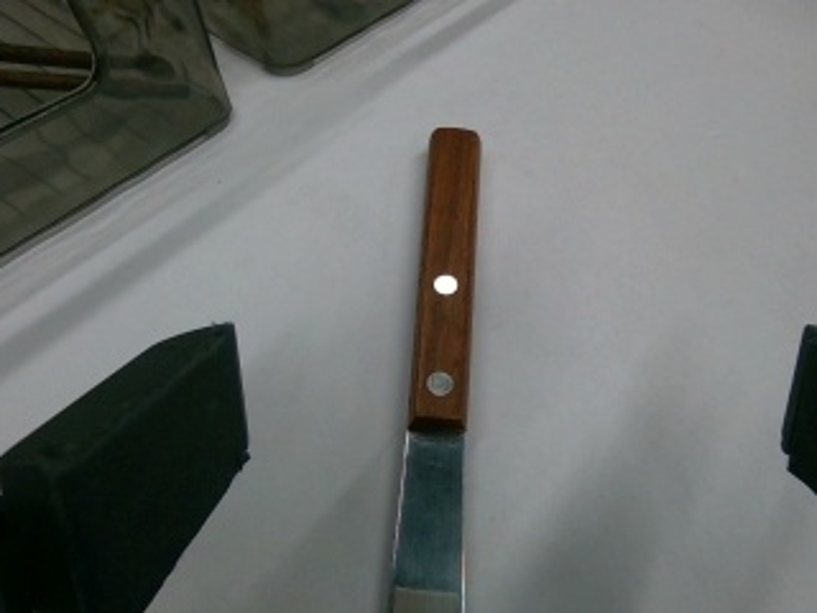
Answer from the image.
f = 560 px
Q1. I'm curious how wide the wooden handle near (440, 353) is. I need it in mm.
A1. 14 mm

